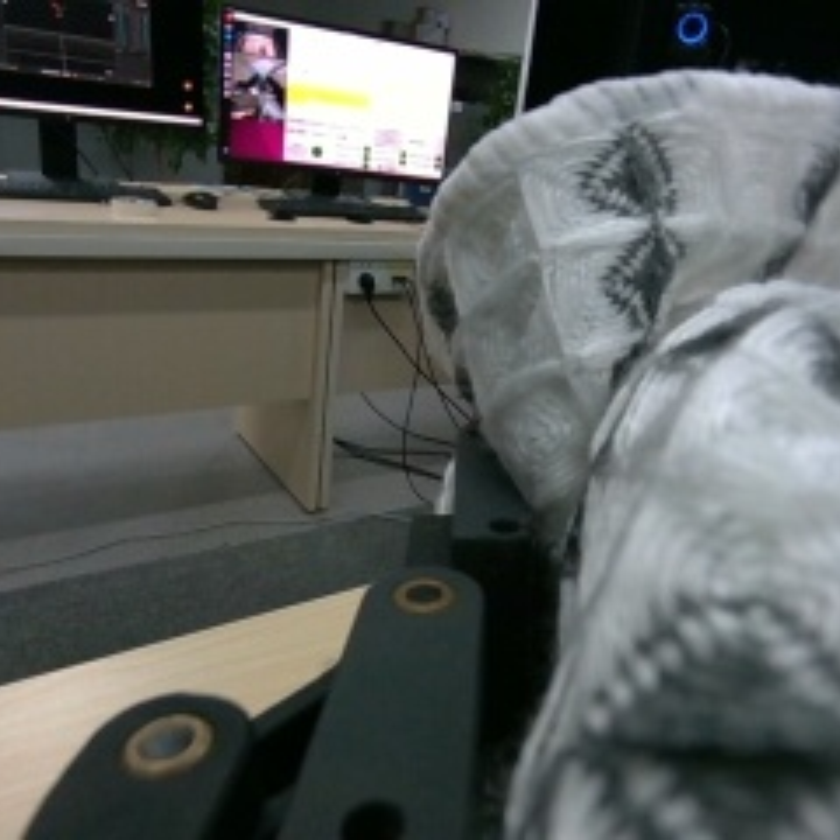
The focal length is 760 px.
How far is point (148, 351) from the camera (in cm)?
155.2
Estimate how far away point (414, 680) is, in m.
0.068
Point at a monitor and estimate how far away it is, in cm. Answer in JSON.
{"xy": [337, 96], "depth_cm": 190.2}
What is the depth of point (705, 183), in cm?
9.3
